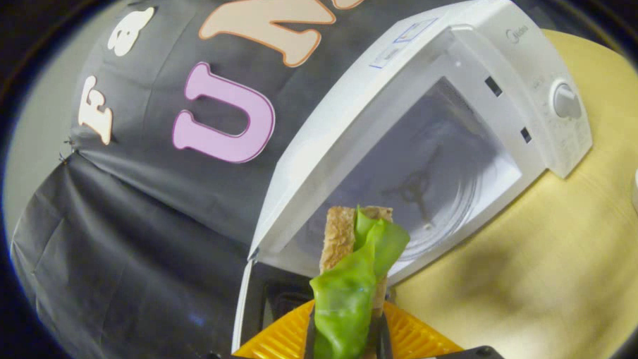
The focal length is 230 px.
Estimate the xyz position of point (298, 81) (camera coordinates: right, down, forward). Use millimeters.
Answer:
(-53, -264, 488)

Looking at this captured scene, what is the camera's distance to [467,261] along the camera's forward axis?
24.8cm

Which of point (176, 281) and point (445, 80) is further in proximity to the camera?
point (176, 281)

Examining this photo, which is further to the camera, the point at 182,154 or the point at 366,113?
the point at 182,154

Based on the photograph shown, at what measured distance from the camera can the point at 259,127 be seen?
56.1 centimetres

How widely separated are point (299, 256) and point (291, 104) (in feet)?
1.351

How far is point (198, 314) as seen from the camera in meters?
0.533

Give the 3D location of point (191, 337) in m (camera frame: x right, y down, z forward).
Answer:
(-0.437, 0.537, 0.457)

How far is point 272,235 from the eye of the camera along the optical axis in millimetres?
227

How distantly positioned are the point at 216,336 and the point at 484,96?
2.904ft

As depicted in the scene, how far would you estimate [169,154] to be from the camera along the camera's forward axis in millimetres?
590

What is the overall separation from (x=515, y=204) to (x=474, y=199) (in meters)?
0.068

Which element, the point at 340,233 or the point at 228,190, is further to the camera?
the point at 228,190

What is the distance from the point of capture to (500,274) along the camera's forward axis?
0.189 m

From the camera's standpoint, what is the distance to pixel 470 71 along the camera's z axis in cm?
12.9

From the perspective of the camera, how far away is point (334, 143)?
17.1 centimetres

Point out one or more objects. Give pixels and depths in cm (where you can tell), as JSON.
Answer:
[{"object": "open microwave", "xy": [426, 138]}, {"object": "sandwich", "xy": [349, 279], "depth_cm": 10.1}]

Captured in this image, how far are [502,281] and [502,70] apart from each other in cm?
26.8
